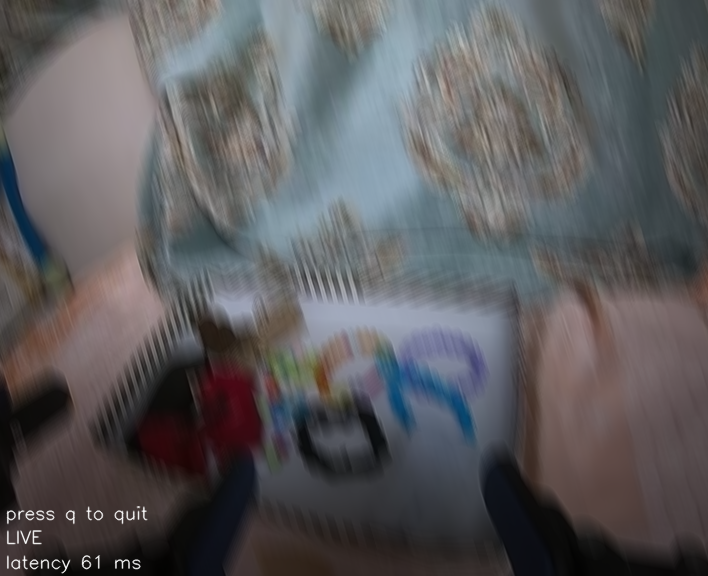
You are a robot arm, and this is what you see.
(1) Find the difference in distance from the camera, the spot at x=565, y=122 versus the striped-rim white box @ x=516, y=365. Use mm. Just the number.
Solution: 77
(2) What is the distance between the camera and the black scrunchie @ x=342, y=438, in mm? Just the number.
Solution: 267
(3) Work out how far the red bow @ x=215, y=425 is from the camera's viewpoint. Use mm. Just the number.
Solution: 266
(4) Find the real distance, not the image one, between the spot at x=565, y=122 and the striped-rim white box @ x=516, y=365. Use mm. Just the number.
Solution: 269
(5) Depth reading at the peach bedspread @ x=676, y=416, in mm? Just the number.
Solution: 222
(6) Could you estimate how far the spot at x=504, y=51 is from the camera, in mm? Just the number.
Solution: 345
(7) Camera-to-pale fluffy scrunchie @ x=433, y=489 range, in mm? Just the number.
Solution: 188
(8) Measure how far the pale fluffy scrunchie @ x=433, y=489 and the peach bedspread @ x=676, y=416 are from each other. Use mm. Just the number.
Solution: 223
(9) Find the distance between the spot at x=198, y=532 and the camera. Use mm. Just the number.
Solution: 64
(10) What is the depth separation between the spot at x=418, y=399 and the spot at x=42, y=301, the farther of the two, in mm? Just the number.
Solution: 359
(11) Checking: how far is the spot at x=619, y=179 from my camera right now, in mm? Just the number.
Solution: 337
